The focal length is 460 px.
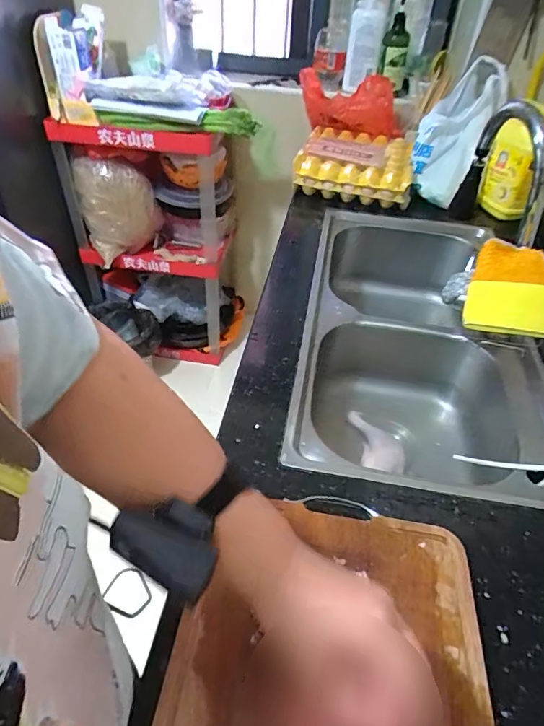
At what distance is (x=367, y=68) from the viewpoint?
1.478 meters

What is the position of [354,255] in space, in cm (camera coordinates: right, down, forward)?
(21.4, -27.9, 119.4)

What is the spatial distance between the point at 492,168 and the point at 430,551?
3.369 ft

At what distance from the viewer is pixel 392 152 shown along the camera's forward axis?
1.272 m

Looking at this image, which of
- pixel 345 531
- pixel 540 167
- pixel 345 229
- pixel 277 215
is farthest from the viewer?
pixel 277 215

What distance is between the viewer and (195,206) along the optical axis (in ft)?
4.985

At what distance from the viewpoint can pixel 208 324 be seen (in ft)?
6.096

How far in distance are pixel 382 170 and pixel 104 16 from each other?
3.224 ft

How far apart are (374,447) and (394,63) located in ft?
4.185

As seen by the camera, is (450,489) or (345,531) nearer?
(345,531)

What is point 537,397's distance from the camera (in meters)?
0.765

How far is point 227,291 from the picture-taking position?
6.871ft

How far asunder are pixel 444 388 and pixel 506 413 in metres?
0.120

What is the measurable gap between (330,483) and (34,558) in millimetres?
402

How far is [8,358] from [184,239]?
1.539 metres

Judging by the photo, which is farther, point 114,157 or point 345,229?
point 114,157

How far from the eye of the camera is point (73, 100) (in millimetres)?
1309

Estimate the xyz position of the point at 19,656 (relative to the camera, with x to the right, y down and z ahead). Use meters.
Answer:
(-0.124, 0.144, 0.226)

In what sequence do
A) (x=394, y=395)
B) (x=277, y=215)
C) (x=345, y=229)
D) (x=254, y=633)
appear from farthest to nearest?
(x=277, y=215) > (x=345, y=229) > (x=394, y=395) > (x=254, y=633)

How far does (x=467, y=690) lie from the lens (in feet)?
1.330

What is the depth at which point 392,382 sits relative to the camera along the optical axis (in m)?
0.911

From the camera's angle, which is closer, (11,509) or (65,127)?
(11,509)

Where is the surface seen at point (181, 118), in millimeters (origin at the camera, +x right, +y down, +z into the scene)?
(-255, -688, 1299)
